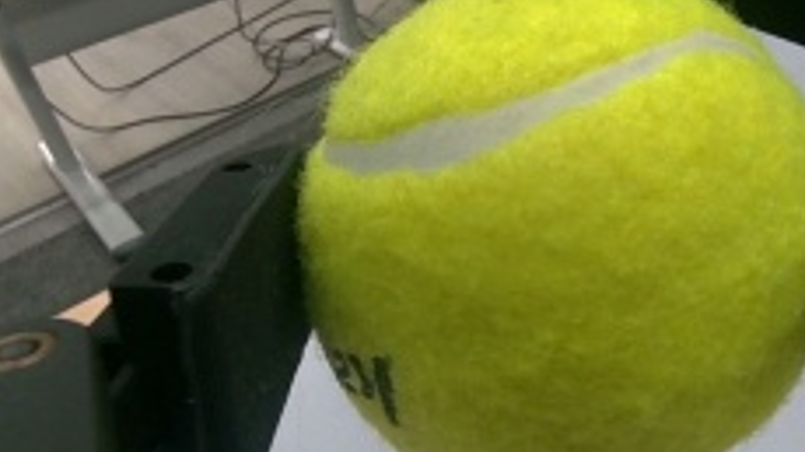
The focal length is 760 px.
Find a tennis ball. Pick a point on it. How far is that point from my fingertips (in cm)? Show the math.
Where the fingertips would meet: at (543, 230), depth ≈ 10.8 cm
Tennis ball: at (568, 180), depth ≈ 7.9 cm
Forward = object depth - fingertip depth = 7.9 - 10.8 = -2.9 cm
Right of the fingertips ≈ 0.1 cm
Down from the fingertips ≈ -0.4 cm
Total distance = √(forward² + right² + down²) = √((-2.9)² + 0.1² + (-0.4)²) = 2.9 cm
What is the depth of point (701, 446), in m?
0.092
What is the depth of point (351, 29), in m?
2.069
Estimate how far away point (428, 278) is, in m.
0.085
